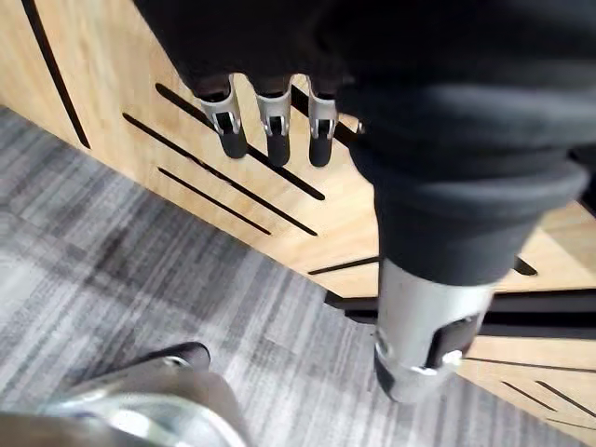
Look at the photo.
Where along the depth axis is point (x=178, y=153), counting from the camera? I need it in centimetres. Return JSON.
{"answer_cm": 43.4}
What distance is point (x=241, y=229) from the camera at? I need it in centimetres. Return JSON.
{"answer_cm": 58.1}
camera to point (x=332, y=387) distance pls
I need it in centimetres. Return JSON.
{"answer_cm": 74.4}
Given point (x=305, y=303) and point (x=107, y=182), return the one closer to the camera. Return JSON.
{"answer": "point (x=107, y=182)"}
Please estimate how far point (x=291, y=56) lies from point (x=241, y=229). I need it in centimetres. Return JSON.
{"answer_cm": 53.1}
